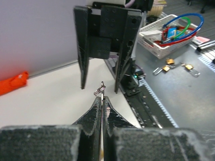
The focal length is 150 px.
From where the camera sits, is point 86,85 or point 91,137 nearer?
point 91,137

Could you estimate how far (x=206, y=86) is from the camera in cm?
67.8

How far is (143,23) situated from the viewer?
87.8cm

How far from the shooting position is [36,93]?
718mm

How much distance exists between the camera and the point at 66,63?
0.86 m

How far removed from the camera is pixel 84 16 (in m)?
0.21

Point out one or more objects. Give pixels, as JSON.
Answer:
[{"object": "small silver key ring", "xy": [100, 89]}]

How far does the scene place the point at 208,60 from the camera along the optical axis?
0.77 m

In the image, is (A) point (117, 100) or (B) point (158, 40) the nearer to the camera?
(A) point (117, 100)

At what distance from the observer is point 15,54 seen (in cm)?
74.4

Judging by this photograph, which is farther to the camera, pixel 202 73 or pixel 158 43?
pixel 158 43

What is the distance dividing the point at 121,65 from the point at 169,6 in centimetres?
304.7

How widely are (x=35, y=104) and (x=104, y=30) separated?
58.8 cm

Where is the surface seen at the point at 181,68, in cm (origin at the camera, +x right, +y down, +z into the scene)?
(38.1, -6.3, 75.5)

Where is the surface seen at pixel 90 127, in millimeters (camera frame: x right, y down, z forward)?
(-9, 24, 75)

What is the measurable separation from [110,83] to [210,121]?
44.3 cm

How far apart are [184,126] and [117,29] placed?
51.3 cm

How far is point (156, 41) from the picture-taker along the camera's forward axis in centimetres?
84.6
